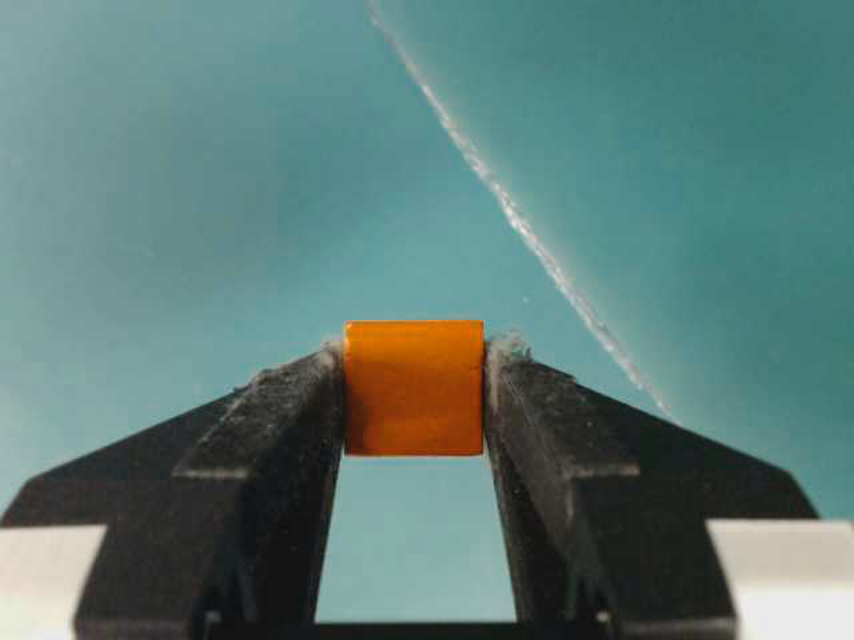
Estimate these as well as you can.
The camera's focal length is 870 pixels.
In the real world, how wide is the small orange block located at <415, 387> (centimetres)? -> roughly 2.2 centimetres
Give me the range from the camera to the small orange block located at <415, 387>. Answer in centimetres. -> About 14.2 centimetres.
